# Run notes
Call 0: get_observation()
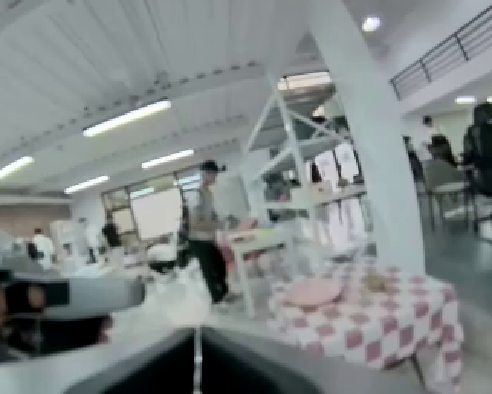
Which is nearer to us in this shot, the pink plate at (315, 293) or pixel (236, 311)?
The pink plate at (315, 293).

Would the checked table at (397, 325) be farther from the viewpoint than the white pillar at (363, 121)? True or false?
False.

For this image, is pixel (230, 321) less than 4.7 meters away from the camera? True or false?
True.

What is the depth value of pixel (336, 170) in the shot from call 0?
6.86 meters.

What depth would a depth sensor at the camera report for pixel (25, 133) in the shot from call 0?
2.30 meters.

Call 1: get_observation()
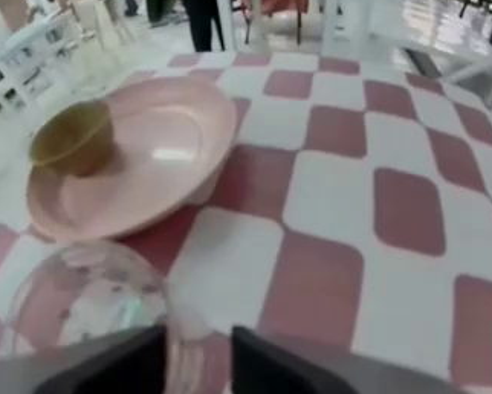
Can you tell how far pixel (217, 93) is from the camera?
0.25 meters.

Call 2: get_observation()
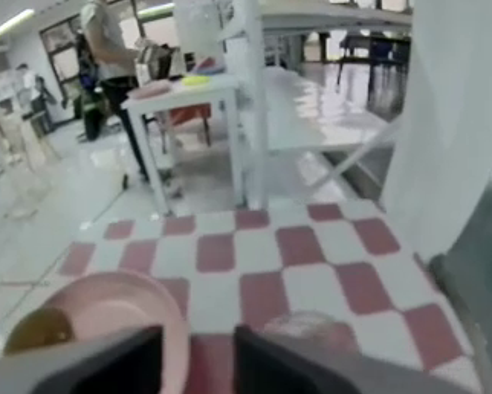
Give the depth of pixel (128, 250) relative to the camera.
0.37 meters.

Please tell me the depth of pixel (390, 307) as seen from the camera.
0.27 meters.

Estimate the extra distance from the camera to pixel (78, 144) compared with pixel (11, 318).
2.23 meters.

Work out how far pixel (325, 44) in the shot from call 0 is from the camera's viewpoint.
1.55 meters.

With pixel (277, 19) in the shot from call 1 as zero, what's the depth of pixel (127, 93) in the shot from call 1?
-2.15 meters.

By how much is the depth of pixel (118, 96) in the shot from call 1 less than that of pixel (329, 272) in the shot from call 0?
0.95 meters.

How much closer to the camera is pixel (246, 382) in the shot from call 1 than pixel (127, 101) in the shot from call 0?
2.74 meters.

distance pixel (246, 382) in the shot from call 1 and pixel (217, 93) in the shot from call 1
0.26 meters.

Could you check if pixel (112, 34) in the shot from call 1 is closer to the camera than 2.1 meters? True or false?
False.

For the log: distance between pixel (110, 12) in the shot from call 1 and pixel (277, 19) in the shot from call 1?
2.31 meters.

